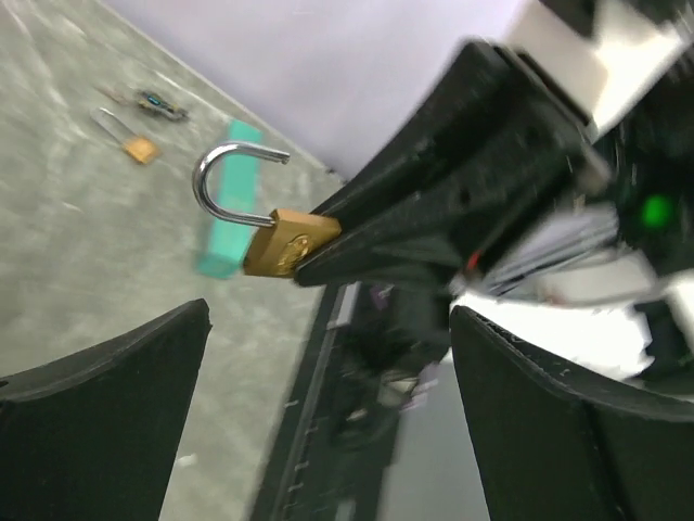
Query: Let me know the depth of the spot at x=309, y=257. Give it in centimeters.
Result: It's 18.5 centimeters away.
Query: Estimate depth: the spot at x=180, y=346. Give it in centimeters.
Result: The spot at x=180, y=346 sits about 12.5 centimeters away.
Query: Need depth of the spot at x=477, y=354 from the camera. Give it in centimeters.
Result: The spot at x=477, y=354 sits about 11.7 centimeters away.
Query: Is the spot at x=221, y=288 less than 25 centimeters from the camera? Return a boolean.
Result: False
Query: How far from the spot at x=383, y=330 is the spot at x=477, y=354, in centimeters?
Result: The distance is about 36.9 centimeters.
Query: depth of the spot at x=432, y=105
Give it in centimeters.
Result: I'd estimate 17.9 centimeters.
